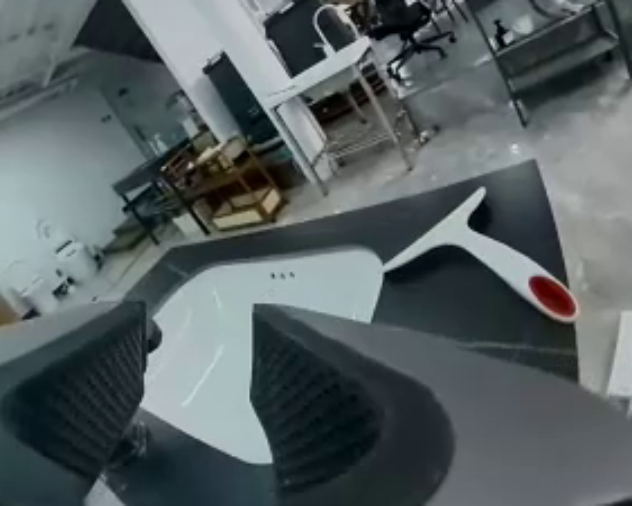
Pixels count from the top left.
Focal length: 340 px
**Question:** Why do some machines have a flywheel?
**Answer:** A flywheel stores rotational energy and helps keep the machine's speed steady.

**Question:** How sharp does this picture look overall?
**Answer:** It looks rather soft and slightly blurry, with little fine detail in the background.

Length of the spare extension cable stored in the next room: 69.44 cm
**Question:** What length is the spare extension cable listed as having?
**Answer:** 69.44 cm

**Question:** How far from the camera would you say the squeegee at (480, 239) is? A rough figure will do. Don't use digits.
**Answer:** thirty-six centimetres

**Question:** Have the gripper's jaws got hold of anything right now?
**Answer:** No, the jaws are open with nothing held between them.

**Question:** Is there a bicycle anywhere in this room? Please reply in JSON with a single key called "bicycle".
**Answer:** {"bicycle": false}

